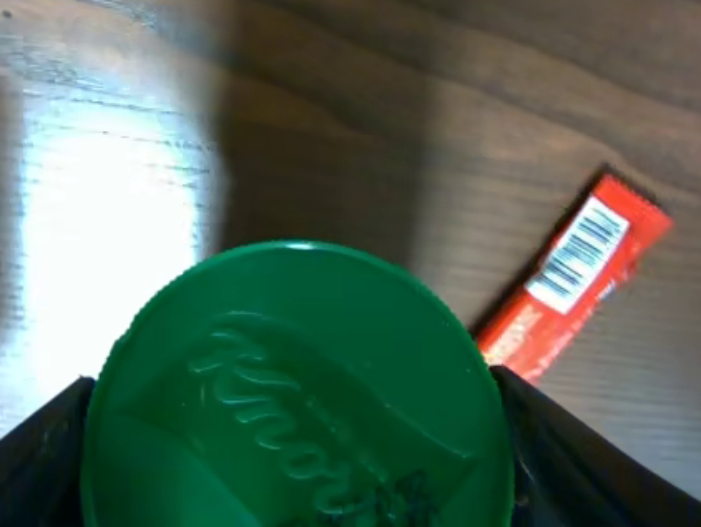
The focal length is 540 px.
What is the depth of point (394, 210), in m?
0.156
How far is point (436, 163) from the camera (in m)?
0.151
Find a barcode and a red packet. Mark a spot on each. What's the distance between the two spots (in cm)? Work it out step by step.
Barcode: pixel (585, 246), depth ≈ 15.7 cm
Red packet: pixel (618, 225), depth ≈ 15.7 cm
Offset in the image plane ≈ 1.2 cm
Depth offset = 15.7 - 15.7 = 0.0 cm
Straight-line distance = √(offset in the image plane² + depth offset²) = √(1.2² + 0.0²) = 1.2 cm
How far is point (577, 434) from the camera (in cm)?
6.4
